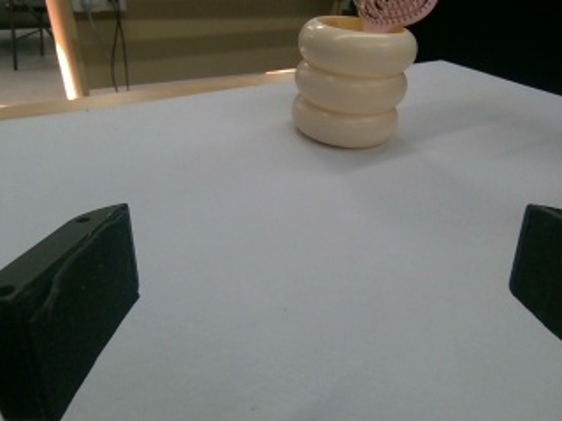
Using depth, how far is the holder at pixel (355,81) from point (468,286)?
Approx. 18.6 centimetres

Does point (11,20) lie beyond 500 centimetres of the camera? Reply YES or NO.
NO

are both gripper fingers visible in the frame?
Yes, there's one at each side of the frame.

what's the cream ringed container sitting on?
the white tabletop

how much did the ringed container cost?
can't tell from the photo

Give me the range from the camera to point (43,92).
Approx. 223.1 centimetres

